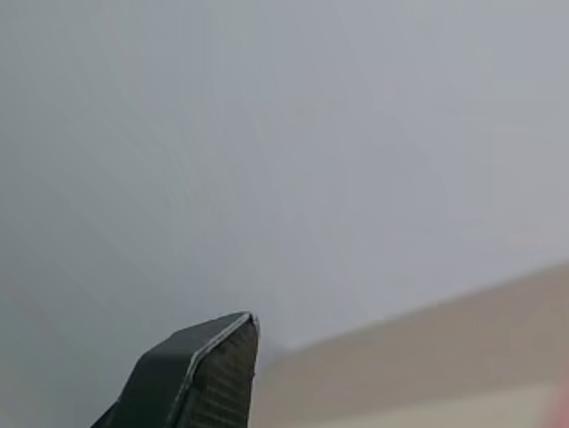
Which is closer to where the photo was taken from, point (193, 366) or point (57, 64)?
point (193, 366)
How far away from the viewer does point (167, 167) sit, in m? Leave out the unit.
0.913
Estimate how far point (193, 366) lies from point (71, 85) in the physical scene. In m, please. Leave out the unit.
0.917
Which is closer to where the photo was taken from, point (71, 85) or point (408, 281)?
point (408, 281)
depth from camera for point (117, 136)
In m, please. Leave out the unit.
0.933
